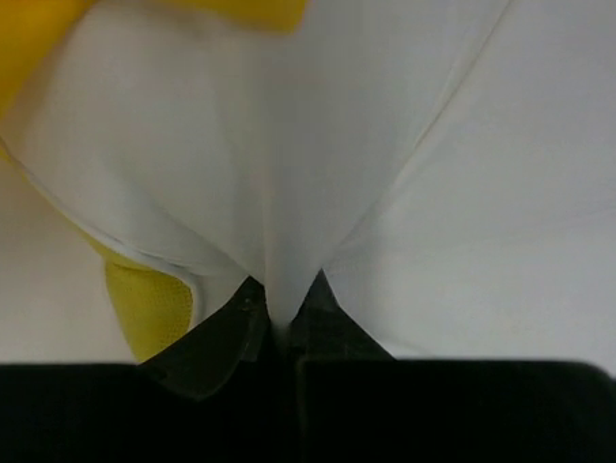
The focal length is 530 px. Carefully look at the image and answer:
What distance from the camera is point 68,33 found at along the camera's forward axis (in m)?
0.172

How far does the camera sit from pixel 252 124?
0.592ft

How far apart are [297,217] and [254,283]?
6.2 centimetres

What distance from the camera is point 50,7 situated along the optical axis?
0.544 feet

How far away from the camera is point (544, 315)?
18.6 centimetres

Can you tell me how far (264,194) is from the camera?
0.595 feet

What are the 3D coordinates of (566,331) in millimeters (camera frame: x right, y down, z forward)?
(90, 35, 184)

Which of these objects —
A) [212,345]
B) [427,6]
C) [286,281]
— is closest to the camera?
[212,345]

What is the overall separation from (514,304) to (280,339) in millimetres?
122

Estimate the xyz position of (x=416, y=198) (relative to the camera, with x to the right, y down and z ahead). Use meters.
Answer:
(0.038, -0.012, 0.185)

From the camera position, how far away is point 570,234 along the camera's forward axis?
7.22 inches

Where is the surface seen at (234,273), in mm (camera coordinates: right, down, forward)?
(-25, 14, 180)

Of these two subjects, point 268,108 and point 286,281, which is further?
point 268,108

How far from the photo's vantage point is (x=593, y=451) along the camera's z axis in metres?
0.032

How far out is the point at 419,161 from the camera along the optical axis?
18.3 centimetres

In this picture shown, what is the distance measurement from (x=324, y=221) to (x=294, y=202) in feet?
0.041

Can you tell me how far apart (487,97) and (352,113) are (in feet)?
0.150

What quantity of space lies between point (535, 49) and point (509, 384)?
17.1cm

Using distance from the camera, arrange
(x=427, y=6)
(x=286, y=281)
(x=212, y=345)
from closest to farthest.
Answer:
(x=212, y=345)
(x=286, y=281)
(x=427, y=6)

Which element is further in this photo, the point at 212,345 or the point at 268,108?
the point at 268,108

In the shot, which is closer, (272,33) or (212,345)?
(212,345)

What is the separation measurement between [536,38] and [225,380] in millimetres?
161

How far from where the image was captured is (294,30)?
177mm
